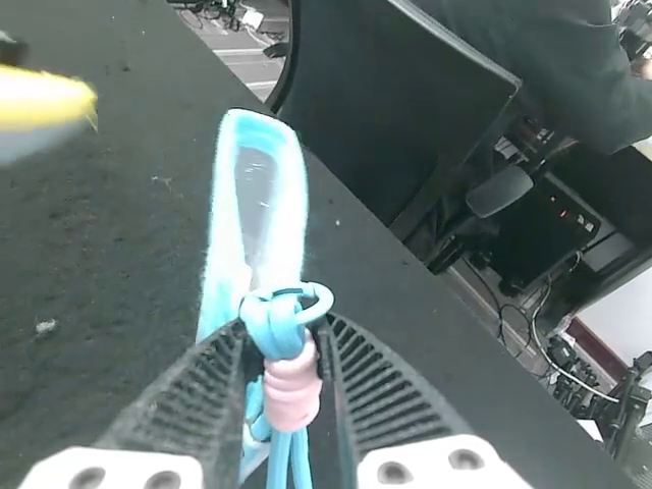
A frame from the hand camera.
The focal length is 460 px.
Let me know the depth of the spot at (114, 343).
a) 6.9 inches b) 12.9 inches
b
How far does the camera sit from the spot at (368, 264)?
a) 85.0 inches b) 30.9 inches c) 51.2 inches d) 18.6 inches
d
The spot at (347, 438) is how far from the camera?
a) 6.6 inches b) 25.6 inches c) 3.4 inches d) 13.0 inches
c
Now determine: the spot at (581, 443) or the spot at (445, 470), which is farther from the camera?
a) the spot at (581, 443) b) the spot at (445, 470)
a
Tell me how far into the scene the spot at (167, 122) sits, measured from the camera.
a) 19.2 inches b) 31.5 inches
a
